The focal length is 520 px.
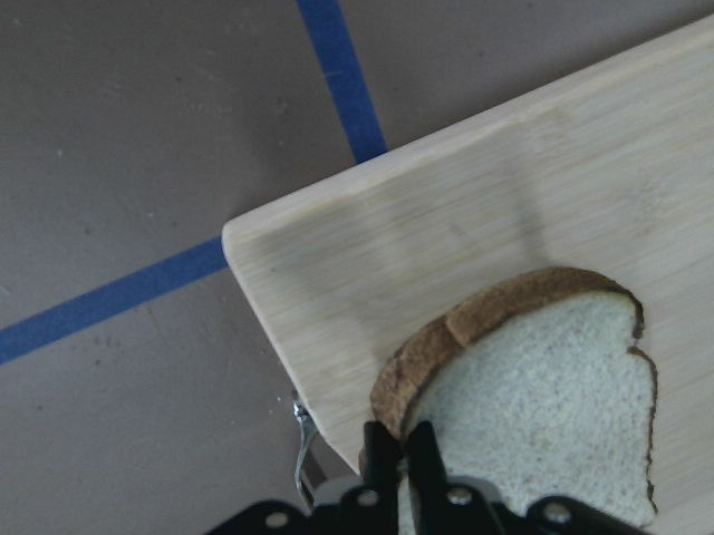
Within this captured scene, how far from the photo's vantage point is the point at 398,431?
14.9cm

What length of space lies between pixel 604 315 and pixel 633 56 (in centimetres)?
7.7

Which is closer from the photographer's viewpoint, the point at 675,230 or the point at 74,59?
the point at 74,59

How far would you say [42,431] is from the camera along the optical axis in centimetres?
16.3

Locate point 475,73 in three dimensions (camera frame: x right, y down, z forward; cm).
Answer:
(3.2, -5.4, 14.6)

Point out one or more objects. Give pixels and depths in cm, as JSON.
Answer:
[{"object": "bread", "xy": [536, 390], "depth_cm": 16.4}]

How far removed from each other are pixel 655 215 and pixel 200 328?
0.148 meters

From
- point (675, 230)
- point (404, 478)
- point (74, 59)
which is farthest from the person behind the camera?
point (675, 230)

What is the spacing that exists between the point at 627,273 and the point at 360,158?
0.097m

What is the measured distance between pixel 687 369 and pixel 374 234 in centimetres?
14.2

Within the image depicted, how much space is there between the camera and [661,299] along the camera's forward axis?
179 millimetres

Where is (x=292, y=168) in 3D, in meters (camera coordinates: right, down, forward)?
(-0.020, -0.027, 0.146)

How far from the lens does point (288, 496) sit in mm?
199

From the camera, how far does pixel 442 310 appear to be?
0.160 metres

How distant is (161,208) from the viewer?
143mm

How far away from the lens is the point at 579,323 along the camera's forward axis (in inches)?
6.23

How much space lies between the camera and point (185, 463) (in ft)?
0.595

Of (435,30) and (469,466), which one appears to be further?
(469,466)
